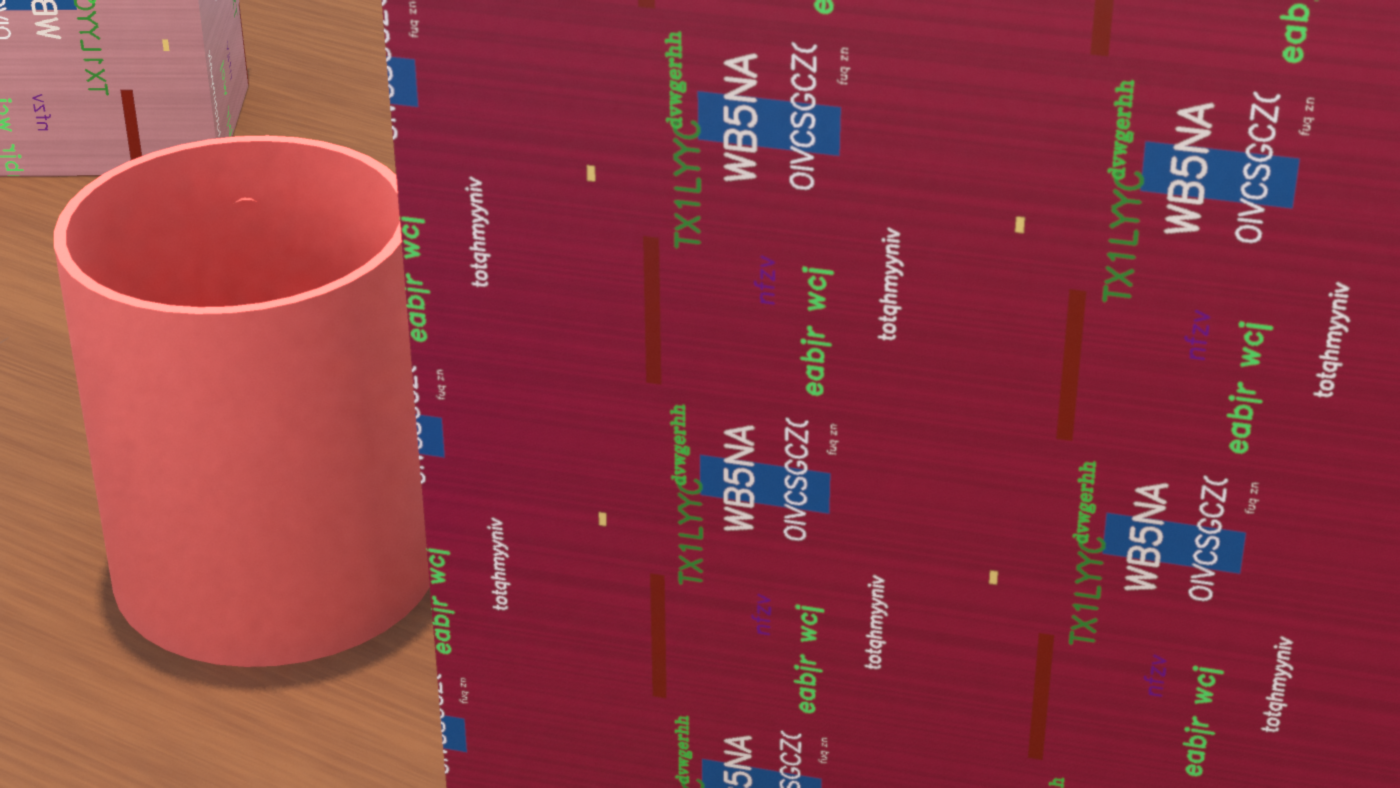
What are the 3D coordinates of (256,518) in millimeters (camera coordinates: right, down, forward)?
(-114, 32, 654)

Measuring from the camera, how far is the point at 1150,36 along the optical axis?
1.396ft

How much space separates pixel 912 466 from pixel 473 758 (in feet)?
0.44

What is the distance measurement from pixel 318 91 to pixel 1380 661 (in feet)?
1.89

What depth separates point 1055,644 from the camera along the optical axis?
0.50m

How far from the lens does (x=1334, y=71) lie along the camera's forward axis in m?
0.42

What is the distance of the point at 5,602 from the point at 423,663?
4.79 inches

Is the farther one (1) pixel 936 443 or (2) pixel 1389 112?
(1) pixel 936 443

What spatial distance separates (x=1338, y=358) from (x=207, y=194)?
35.5 cm

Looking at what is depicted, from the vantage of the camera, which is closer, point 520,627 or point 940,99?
point 940,99

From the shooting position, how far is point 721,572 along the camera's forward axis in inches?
20.17

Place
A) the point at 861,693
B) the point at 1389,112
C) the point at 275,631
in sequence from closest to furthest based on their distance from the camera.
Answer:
1. the point at 1389,112
2. the point at 861,693
3. the point at 275,631

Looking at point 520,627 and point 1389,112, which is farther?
point 520,627

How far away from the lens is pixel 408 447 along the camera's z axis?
676 millimetres

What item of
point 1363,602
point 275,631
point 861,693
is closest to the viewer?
point 1363,602

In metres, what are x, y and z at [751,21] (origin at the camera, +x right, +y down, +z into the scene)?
(0.009, -0.065, 0.443)

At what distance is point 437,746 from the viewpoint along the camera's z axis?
2.148 feet

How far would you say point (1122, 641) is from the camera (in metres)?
0.50

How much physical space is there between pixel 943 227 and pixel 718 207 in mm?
42

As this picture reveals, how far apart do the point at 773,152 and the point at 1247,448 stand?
103mm

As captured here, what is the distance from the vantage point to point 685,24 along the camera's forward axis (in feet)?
1.46

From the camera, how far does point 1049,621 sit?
498 millimetres

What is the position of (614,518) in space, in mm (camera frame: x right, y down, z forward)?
(-17, 25, 511)
